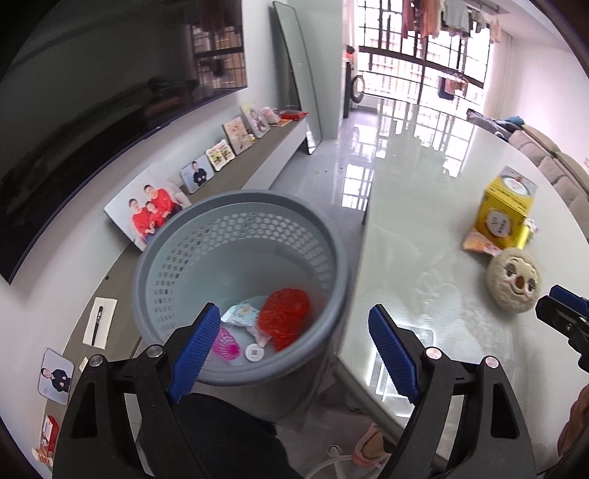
(1) which is nearer, the grey perforated basket located at column 173, row 251 or the pale blue packet located at column 241, row 313
Solution: Going with the grey perforated basket.
(2) Need depth of the red crumpled wrapper located at column 284, row 317 from the camera. (Unit: millimeters)
Solution: 375 mm or so.
(3) Measure how far the red crumpled wrapper located at column 284, row 317 and the pale blue packet located at column 241, row 313 are from each other. (Unit: millimeters)
Solution: roughly 108 mm
(4) Tell me how far into the scene the white disc located at column 254, row 352 sits, measured from the camera. (Unit: millimeters)
Solution: The camera is 406 mm from the white disc located at column 254, row 352.
(5) i need the depth for the point at column 299, row 106
(Unit: millimeters)
Solution: It's about 1627 mm away.
(6) distance from camera to the point at column 126, row 166? (Unit: millimeters)
Solution: Estimated at 622 mm.
